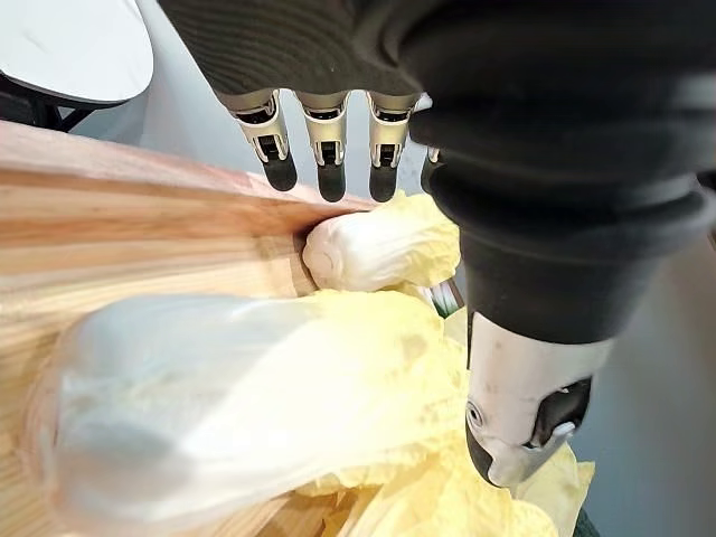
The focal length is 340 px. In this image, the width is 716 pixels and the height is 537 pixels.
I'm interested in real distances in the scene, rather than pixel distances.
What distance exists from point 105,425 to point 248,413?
4.3 cm

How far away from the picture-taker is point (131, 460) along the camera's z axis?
0.10 meters

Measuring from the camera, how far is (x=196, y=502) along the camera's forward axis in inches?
4.22

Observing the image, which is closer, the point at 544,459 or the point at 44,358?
the point at 544,459

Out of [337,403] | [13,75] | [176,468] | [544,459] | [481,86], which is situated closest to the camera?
[481,86]

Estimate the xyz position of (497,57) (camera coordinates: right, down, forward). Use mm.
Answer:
(18, -30, 47)

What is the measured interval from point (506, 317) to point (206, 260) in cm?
17.2

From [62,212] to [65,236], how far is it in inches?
0.54

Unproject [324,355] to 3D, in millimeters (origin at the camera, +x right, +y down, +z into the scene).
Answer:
(-19, 35, 153)

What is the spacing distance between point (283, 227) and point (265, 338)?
0.412ft

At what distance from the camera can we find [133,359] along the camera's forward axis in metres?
0.11

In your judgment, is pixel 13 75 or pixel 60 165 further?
pixel 13 75

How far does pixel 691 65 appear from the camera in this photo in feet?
0.13

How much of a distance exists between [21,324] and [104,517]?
7.5cm

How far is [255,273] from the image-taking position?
21.8 centimetres

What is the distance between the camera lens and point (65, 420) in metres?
0.09

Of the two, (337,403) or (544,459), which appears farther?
(337,403)

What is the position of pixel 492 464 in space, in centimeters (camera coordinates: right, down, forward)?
(3.1, 4.6, 8.3)

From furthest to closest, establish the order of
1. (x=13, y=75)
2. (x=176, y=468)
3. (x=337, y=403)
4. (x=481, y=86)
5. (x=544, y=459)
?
(x=13, y=75), (x=337, y=403), (x=176, y=468), (x=544, y=459), (x=481, y=86)

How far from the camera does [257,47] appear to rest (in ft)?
0.24

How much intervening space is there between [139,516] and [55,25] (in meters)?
0.69

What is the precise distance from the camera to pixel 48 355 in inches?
4.70

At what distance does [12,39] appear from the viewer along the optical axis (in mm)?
423
